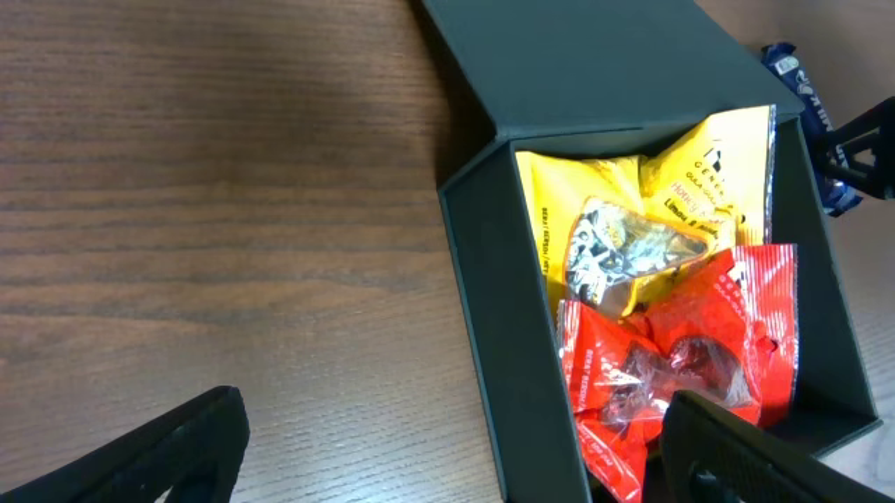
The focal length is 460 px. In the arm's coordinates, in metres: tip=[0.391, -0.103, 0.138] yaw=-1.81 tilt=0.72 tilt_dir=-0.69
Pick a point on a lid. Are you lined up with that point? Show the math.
Lid: at (579, 64)
Where the gripper would land if lowered straight down: (344, 366)
Error right in the image ≈ 0.100 m
Error up in the image ≈ 0.152 m
Image right, in the arm's axes = (cos(yaw), sin(yaw)) = (cos(-1.81), sin(-1.81)) = (-0.237, -0.972)
Image up, in the arm's axes = (-sin(yaw), cos(yaw)) = (0.972, -0.237)
Move = error right · image right + error up · image up = 0.100 · (-0.237, -0.972) + 0.152 · (0.972, -0.237) = (0.124, -0.133) m
New position = tip + move = (0.391, -0.103) + (0.124, -0.133) = (0.515, -0.236) m
Length of the move = √(0.124² + (-0.133)²) = 0.182 m
Lined up (within 0.02 m)? 0.182 ≥ 0.02, so no
